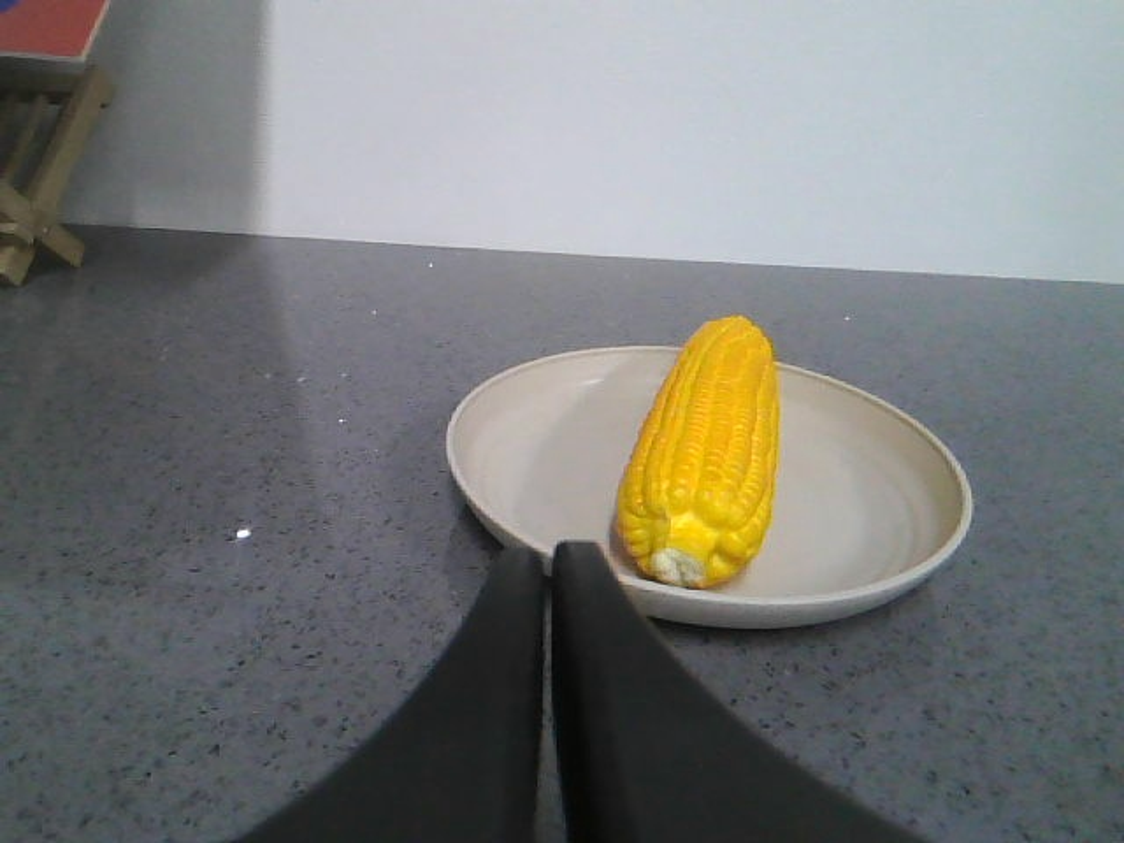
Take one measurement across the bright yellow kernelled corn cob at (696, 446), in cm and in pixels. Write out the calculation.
Physical size ≈ 5.3 cm
Endpoints: (642, 425), (773, 476)
Size in pixels = √((773 − 642)² + (476 − 425)²) = 141 px
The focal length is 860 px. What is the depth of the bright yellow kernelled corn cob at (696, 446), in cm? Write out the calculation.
Depth = focal length × physical size ÷ size in pixels = 860 × 5.3 ÷ 141 = 32.3 cm
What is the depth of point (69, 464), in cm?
36.7
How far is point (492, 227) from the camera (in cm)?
69.2
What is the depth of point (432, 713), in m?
0.077
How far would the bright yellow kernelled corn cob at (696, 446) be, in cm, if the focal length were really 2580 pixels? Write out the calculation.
Depth = focal length × physical size ÷ size in pixels = 2580 × 5.3 ÷ 141 = 97.0 cm
